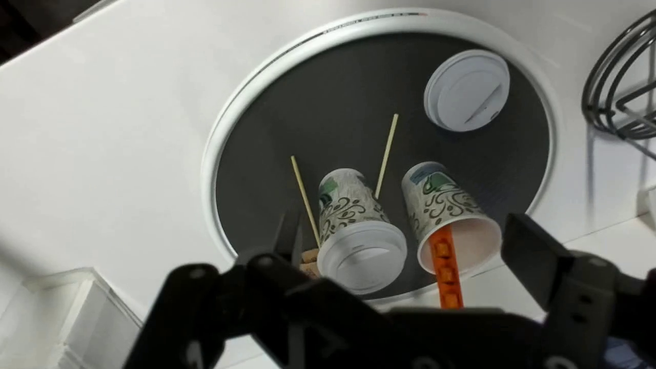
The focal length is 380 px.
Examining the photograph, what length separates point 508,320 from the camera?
0.093 metres

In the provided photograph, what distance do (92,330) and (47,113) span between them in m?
0.292

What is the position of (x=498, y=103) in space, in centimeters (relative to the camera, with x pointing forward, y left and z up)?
(40.6, -18.1, 8.9)

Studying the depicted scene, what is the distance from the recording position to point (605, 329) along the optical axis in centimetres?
8.2

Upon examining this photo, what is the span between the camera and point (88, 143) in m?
0.406

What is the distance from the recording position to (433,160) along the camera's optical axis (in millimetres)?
452

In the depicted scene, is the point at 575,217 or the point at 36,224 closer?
the point at 36,224

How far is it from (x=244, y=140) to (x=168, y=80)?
3.68 inches

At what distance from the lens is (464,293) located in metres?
0.648

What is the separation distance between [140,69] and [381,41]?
0.234 metres

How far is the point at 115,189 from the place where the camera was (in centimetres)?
44.5

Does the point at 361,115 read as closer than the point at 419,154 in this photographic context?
Yes

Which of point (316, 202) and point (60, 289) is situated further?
point (60, 289)

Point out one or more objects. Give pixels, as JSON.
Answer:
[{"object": "wire stand", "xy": [592, 109]}]

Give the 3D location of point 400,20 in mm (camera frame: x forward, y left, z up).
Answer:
(349, -64, 154)

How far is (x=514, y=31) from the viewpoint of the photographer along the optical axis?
1.274 feet

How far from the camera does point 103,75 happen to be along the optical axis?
1.198ft

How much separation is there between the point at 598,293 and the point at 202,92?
0.374m
